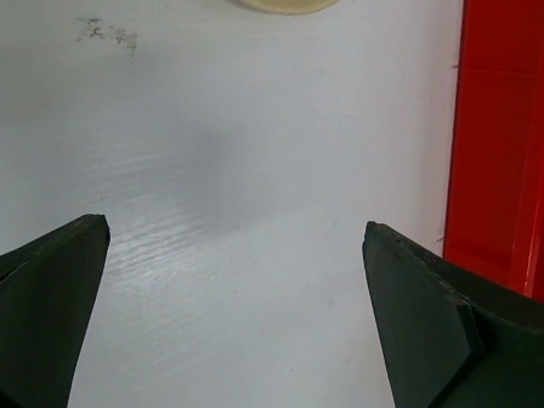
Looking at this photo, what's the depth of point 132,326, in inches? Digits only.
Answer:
9.4
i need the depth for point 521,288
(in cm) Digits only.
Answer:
35.5
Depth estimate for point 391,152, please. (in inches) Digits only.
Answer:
13.2
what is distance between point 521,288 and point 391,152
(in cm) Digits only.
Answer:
13.9
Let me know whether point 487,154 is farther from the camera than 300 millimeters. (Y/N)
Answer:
Y.
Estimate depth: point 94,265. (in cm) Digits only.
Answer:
13.9
